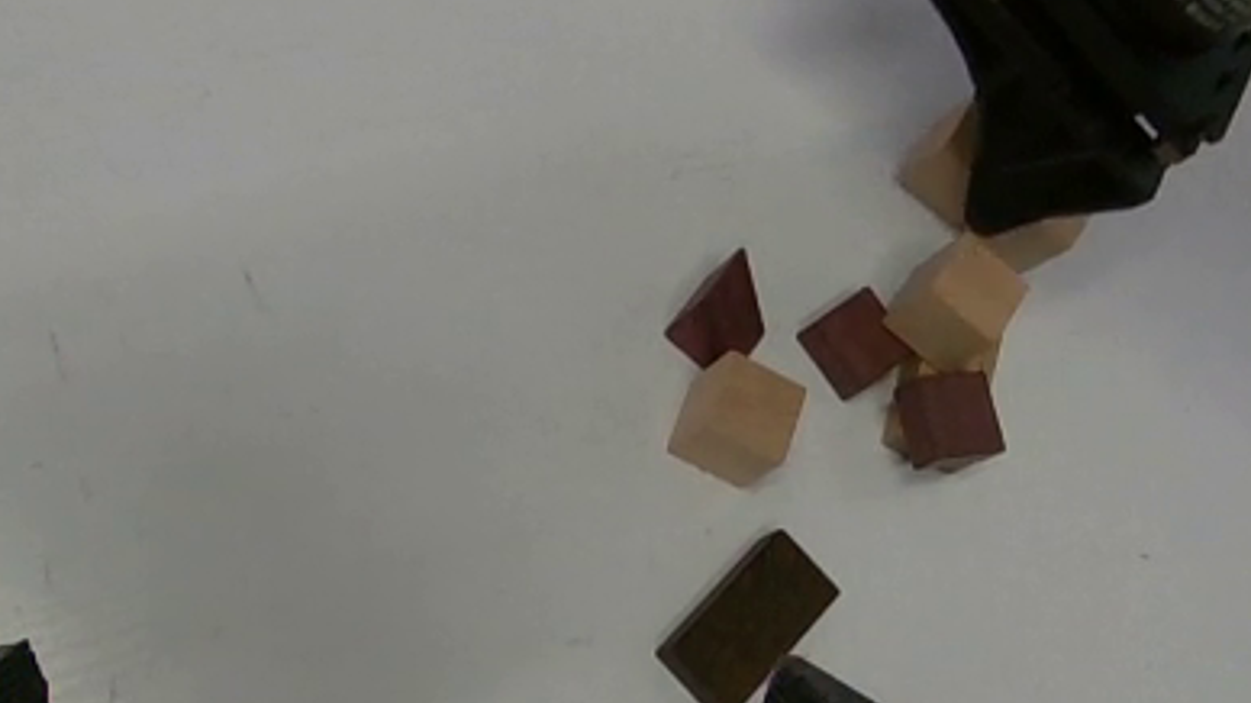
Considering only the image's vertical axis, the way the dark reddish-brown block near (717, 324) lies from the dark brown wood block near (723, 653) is up.
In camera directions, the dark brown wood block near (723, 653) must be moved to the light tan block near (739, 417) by 0.6 cm right, 7.5 cm up and 0.4 cm forward.
